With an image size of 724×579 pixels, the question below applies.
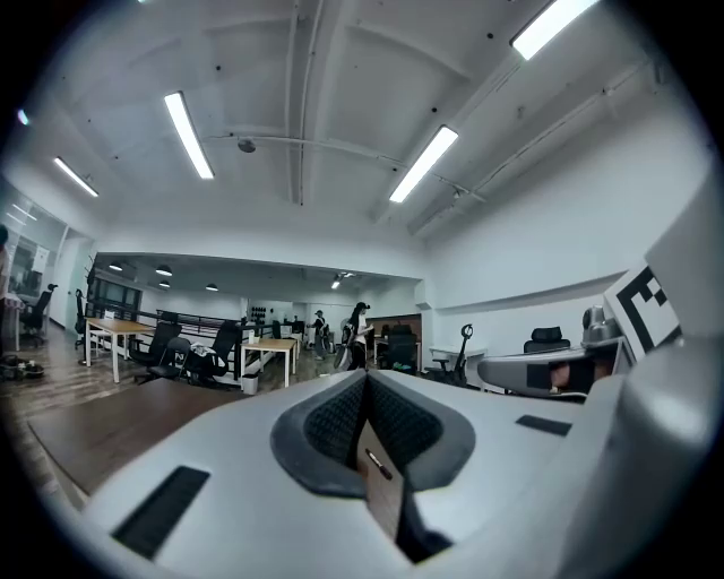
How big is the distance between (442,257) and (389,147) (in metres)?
2.082

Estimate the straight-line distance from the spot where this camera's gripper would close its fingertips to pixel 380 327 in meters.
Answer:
5.520

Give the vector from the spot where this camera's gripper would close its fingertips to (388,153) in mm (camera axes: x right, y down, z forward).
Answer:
(346, -1858, 1796)

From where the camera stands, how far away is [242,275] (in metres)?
4.551

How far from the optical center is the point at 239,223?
8.132 ft

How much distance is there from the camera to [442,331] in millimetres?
3007

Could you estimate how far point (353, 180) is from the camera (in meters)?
2.435

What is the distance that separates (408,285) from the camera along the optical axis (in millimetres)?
4175

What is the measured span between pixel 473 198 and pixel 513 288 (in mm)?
1503

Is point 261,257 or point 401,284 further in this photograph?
point 401,284

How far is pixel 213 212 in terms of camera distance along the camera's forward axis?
2.331 meters

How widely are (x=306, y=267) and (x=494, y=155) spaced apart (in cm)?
328.9

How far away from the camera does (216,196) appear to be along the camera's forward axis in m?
2.356

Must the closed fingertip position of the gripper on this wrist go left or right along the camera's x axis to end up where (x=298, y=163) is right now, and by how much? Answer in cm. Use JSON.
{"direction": "left", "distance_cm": 91.7}

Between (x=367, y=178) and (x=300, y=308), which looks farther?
(x=300, y=308)

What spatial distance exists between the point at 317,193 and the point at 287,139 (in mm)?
1449

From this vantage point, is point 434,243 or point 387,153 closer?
point 387,153

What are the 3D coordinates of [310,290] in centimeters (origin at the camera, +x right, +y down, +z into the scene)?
(-158.5, 5.3, 511.7)

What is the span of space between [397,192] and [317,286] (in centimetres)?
391.6

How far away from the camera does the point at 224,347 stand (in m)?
1.935

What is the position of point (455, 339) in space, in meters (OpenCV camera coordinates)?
(1.645, 0.910, 2.719)

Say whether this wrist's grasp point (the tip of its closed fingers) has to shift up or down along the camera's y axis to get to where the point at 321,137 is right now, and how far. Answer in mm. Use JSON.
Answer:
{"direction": "up", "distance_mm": 1945}

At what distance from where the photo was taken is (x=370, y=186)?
2534mm

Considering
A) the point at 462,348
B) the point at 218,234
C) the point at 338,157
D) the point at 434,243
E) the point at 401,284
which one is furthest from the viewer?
the point at 401,284

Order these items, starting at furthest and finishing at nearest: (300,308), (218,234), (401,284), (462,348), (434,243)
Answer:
(300,308) → (401,284) → (434,243) → (218,234) → (462,348)

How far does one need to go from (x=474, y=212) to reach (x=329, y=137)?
2.420m

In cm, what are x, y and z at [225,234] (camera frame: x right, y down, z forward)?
(-232.3, -91.8, 238.1)
